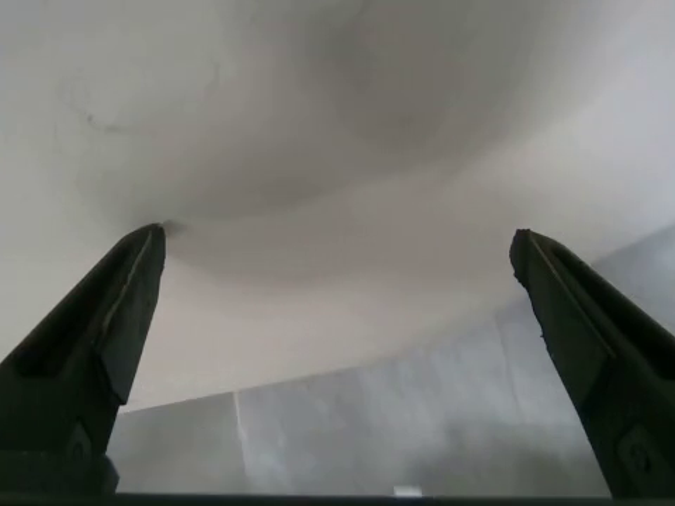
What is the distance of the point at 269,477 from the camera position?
2.914ft

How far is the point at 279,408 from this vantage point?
0.901 meters

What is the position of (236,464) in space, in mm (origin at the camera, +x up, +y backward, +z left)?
(-416, -887, 198)

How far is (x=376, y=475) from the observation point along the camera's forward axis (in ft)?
2.519

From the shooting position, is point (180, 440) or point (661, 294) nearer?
point (661, 294)

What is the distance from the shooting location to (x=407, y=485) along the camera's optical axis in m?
0.737

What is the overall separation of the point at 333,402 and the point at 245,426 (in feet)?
0.730

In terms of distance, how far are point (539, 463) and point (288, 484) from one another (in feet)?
1.508

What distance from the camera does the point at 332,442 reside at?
82.3 cm

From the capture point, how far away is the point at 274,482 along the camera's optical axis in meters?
0.884

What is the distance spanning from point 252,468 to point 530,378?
1.876 ft

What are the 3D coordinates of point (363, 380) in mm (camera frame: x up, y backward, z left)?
(-220, -796, -43)

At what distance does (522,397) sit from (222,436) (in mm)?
551

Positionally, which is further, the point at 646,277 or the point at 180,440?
the point at 180,440

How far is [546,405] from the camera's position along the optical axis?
0.627 m

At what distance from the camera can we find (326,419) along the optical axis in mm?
835
